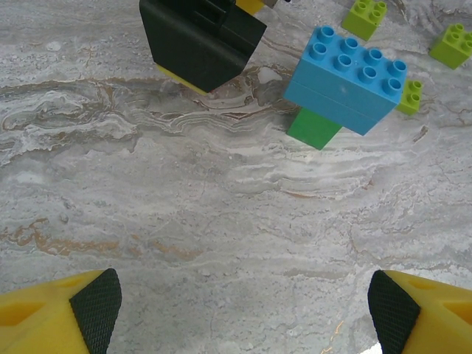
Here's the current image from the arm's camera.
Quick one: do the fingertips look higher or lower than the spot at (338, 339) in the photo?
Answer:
higher
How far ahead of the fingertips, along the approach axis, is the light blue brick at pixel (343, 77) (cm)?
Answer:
about 10.8 cm
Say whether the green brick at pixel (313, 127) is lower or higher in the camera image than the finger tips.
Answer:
higher
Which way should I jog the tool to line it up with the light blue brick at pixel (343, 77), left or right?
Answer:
right
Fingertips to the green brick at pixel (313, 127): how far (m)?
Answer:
about 0.155 m
